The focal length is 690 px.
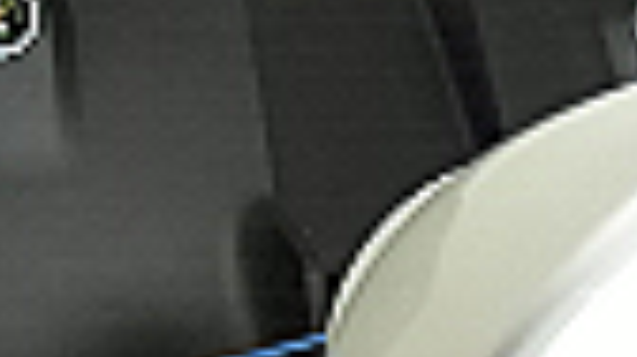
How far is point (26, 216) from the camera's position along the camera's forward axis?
0.388 m

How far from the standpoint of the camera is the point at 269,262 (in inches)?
16.99

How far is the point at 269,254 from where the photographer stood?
17.08 inches

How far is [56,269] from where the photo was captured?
38.5 centimetres

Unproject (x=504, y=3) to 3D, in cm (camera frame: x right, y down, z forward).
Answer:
(14.6, -14.1, 59.8)

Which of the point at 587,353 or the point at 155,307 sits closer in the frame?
the point at 587,353

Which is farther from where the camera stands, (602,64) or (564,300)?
(602,64)

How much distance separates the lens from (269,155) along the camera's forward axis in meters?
0.458

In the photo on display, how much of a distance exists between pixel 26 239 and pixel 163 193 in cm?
8.8

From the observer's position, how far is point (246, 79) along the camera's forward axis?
471 millimetres

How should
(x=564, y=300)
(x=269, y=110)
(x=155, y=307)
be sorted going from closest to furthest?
(x=564, y=300) < (x=155, y=307) < (x=269, y=110)

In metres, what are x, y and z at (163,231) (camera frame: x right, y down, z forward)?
(-0.096, 0.033, 0.416)

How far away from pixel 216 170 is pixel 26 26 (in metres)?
0.152

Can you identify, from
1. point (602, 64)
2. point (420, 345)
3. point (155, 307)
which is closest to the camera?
point (420, 345)

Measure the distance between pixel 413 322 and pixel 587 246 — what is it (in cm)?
4.3

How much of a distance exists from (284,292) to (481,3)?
1.000ft

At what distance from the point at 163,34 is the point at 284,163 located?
0.126 m

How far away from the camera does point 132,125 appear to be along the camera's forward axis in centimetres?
43.1

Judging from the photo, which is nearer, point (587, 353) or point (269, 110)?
point (587, 353)

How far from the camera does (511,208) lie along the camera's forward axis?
0.157 metres

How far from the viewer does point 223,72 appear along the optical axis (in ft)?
1.531

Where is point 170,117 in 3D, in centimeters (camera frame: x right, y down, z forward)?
(-9.7, -4.0, 44.2)

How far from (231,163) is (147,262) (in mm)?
86
